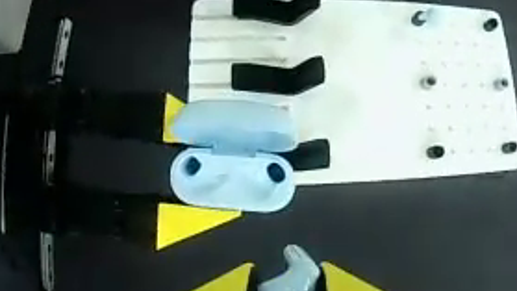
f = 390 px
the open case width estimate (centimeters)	4.2
